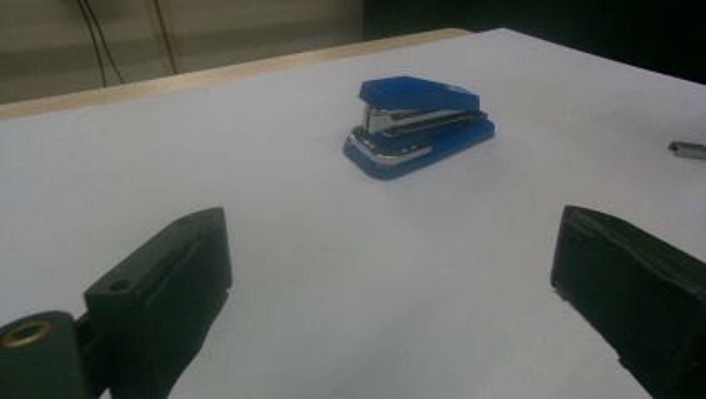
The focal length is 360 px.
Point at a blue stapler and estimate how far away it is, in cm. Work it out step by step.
Pixel: (425, 120)
Edge pixels: (346, 144), (468, 93)
Apparent span = sqrt((468 - 346)**2 + (144 - 93)**2) = 132 px
Actual span ~ 10.9 cm
Depth = focal length * actual span / apparent span = 360 * 10.9 / 132 = 29.7 cm
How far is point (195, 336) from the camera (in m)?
0.074
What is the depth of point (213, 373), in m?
0.155
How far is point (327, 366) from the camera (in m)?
0.159
